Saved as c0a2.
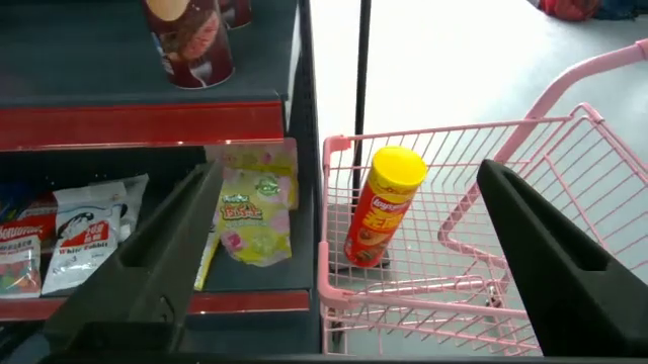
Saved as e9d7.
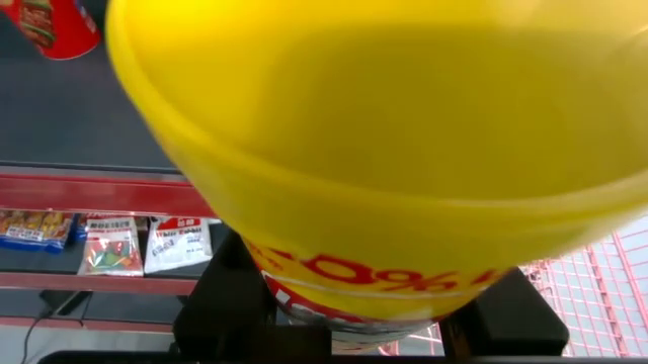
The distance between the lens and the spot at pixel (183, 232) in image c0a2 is 89 mm.
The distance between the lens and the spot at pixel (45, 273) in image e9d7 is 668 mm.
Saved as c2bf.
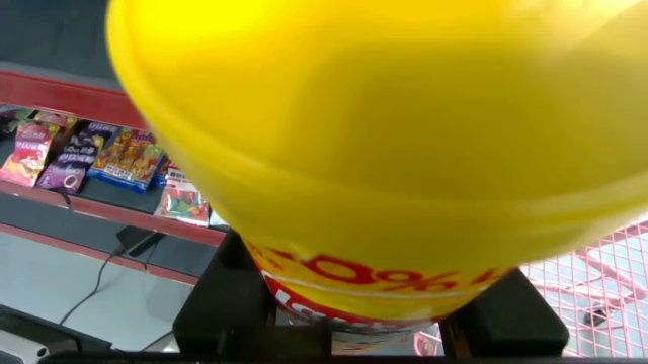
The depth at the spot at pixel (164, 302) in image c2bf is 1140 mm.
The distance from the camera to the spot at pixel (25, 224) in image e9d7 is 686 mm.
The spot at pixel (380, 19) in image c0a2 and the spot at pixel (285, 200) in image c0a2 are 2505 mm apart.
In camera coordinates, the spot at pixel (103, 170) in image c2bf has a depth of 771 mm.
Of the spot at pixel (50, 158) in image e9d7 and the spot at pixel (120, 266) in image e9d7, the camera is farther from the spot at pixel (120, 266) in image e9d7.
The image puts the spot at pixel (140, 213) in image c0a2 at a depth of 755 mm.
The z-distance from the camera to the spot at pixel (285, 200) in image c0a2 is 554 mm.
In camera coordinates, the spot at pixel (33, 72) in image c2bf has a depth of 365 mm.
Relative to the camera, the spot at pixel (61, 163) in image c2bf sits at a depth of 812 mm.
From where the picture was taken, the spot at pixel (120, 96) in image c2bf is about 345 mm away.
